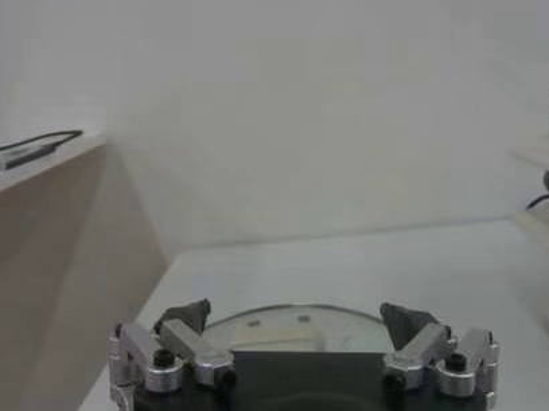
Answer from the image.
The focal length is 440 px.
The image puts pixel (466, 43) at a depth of 23.5 inches.
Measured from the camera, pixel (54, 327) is 31.5 inches away.
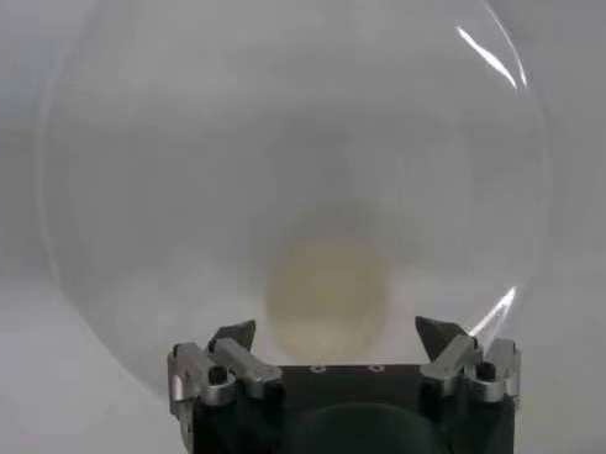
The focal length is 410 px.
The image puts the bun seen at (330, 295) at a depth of 10.7 inches.
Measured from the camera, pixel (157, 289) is 9.8 inches away.
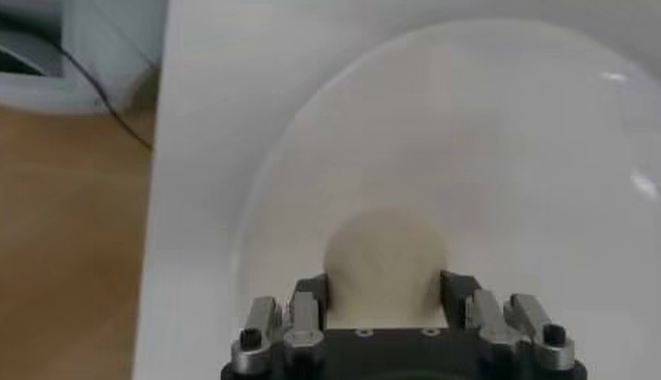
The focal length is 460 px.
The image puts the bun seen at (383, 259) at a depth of 9.1 inches.
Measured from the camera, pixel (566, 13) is 10.9 inches away.
